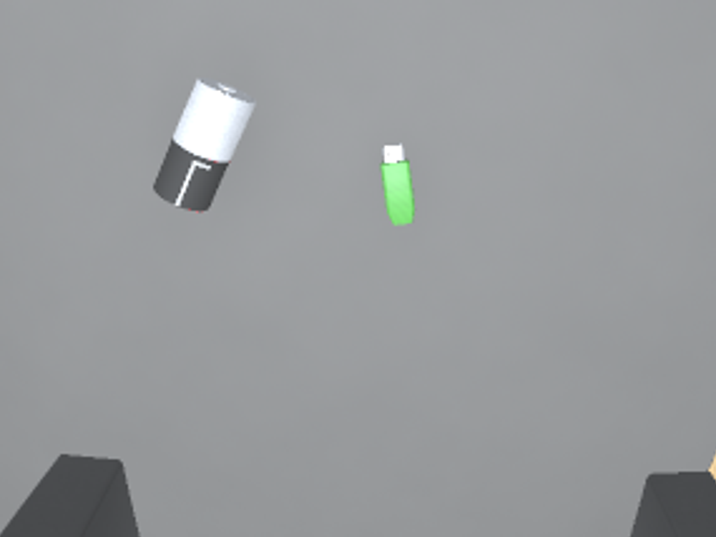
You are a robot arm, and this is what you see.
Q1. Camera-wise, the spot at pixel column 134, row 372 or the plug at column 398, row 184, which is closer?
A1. Going with the plug at column 398, row 184.

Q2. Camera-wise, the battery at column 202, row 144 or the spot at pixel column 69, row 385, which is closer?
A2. Going with the battery at column 202, row 144.

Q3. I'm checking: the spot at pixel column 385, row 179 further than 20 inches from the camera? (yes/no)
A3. No

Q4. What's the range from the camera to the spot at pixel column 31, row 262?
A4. Its depth is about 311 millimeters.

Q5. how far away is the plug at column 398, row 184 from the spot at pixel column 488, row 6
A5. Looks like 84 millimeters.

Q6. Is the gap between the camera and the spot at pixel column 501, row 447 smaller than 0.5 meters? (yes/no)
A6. Yes

